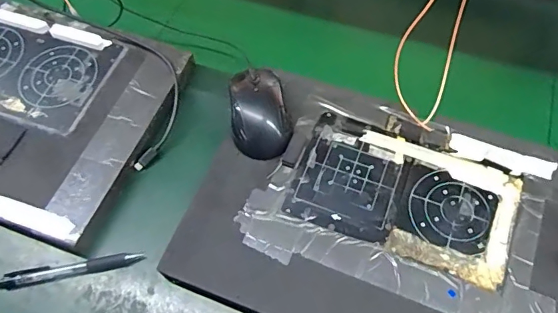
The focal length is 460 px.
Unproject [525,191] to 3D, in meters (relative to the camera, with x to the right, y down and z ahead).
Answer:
(0.240, 0.034, 0.450)

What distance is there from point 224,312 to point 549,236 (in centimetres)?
31.2

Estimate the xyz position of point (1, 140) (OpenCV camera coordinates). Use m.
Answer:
(-0.293, -0.017, 0.487)

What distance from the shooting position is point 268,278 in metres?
0.418

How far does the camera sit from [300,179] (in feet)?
1.521

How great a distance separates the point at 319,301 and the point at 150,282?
0.165 meters

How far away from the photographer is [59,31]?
1.808ft

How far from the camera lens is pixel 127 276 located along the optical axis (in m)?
0.447

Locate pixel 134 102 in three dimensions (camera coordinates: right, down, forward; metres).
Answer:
(-0.160, -0.061, 0.512)

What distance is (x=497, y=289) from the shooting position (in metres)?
0.406

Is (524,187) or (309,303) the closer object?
(309,303)

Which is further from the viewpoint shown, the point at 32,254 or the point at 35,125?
the point at 35,125

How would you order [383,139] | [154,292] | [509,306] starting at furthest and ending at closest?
[383,139]
[154,292]
[509,306]

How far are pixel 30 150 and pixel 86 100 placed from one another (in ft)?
0.255

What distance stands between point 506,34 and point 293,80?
0.384 metres

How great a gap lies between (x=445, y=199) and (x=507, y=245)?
0.223 ft

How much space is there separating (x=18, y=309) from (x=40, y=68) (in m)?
0.266

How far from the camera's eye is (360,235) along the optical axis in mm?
435

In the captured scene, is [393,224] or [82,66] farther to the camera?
[82,66]

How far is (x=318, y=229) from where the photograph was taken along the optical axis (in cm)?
44.0

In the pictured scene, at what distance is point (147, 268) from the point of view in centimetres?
45.3

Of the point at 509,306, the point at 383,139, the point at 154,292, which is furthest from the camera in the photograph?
the point at 383,139

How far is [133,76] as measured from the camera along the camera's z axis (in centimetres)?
52.7
